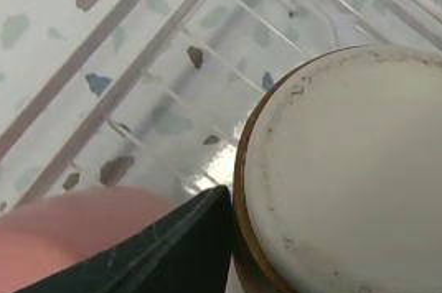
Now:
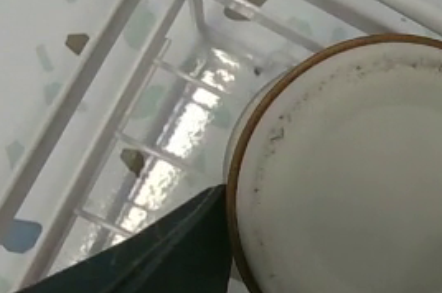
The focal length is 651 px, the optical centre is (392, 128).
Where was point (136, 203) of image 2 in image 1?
[190, 85]
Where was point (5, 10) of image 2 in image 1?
out of view
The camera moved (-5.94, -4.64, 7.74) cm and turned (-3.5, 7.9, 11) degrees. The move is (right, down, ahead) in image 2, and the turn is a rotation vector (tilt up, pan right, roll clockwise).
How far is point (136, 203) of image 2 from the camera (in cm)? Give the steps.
Match in image 1: (190, 85)
Lens distortion: small
Without the rotation = (190, 85) rotated by (3.5, -7.9, -11) degrees = (77, 92)
Disparity in y = 92 − 203 = -111 px
Pixels from centre = 92 − 128 = -36 px
Depth = (focal length × move down − pixels from centre × move ahead) / disparity = (651 × (-4.64) − (-36) × 7.74) / (-111) = (-3020.64 − (-278.64)) / (-111) = -2742 / (-111) = 24.7 cm
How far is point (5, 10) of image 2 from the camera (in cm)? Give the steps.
Match in image 1: out of view, so can't triangulate
Depth ≈ 24.2 cm
